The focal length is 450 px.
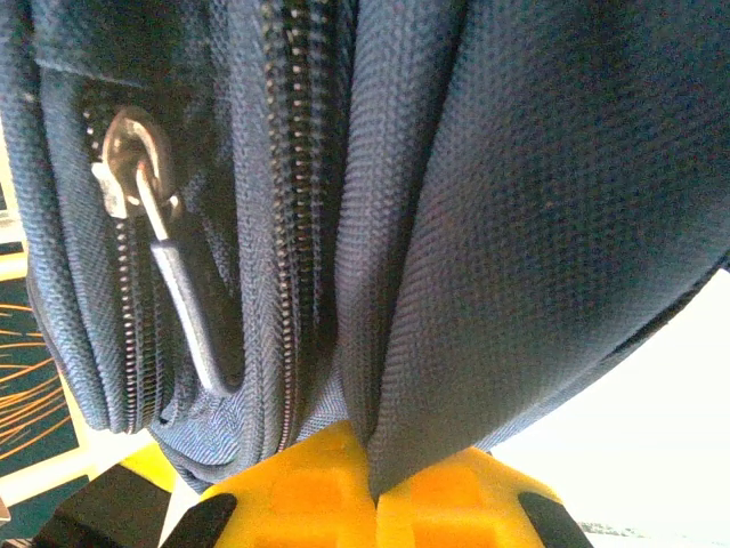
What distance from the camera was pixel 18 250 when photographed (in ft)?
2.541

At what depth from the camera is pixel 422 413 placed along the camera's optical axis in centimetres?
6.5

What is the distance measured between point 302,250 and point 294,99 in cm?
2.3

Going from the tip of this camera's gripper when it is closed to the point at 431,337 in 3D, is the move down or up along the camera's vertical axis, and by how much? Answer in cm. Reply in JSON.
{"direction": "up", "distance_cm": 2.6}

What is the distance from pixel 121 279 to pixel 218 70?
4.3 cm

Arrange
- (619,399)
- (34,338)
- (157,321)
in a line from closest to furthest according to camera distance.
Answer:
(157,321) < (619,399) < (34,338)

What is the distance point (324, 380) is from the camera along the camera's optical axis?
89 millimetres

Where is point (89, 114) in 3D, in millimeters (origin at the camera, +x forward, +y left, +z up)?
(70, 43, 26)

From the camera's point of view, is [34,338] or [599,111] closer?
[599,111]

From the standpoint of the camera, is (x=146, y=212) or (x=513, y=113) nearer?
(x=513, y=113)

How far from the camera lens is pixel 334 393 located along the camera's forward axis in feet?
0.295

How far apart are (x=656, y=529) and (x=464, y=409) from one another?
0.353 feet

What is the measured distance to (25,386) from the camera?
709mm

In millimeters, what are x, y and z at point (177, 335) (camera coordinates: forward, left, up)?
(97, 41, -12)

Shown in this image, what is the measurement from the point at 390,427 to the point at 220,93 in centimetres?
5.7

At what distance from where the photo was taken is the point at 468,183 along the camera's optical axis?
5.4cm

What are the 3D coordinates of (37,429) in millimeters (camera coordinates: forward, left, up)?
(696, 512, -236)

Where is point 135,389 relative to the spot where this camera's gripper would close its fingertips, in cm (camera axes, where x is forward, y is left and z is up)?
(0.6, 5.3, 1.0)

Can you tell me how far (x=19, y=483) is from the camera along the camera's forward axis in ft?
2.182

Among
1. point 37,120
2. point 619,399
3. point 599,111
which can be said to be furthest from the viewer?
point 619,399

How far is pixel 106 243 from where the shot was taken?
0.266ft

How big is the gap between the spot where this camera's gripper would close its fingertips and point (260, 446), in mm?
25

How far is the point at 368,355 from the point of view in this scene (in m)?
0.071

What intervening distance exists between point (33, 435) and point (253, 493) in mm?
829

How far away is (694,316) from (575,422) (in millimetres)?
50

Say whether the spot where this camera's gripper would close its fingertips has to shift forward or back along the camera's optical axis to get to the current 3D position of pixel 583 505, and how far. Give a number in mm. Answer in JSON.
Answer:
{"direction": "forward", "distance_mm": 52}

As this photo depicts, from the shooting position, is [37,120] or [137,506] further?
[137,506]
